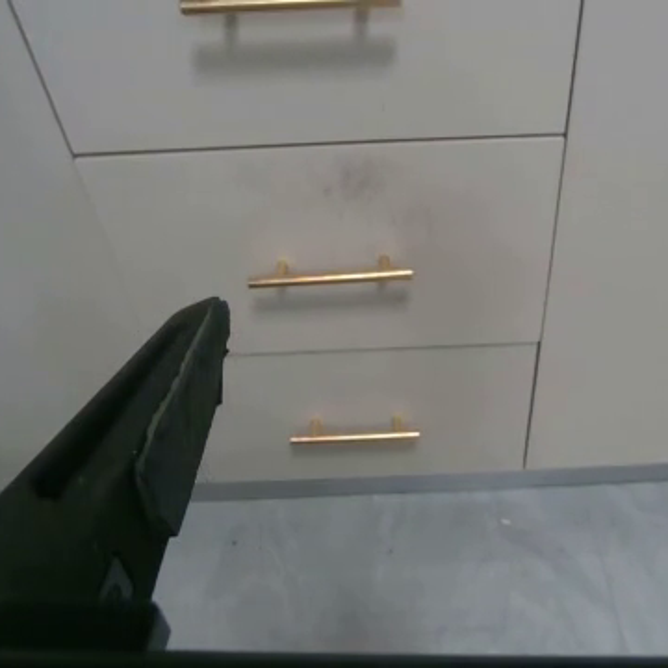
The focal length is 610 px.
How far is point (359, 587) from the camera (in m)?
0.752
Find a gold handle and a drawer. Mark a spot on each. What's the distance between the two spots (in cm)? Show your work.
Gold handle: at (385, 275), depth ≈ 55.9 cm
Drawer: at (442, 205), depth ≈ 53.2 cm
Difference across the image ≈ 7.9 cm
Depth difference = 55.9 − 53.2 = 2.7 cm
Straight-line distance = √(difference across the image² + depth difference²) = √(7.9² + 2.7²) = 8.3 cm
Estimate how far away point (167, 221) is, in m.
0.534
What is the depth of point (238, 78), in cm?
45.6
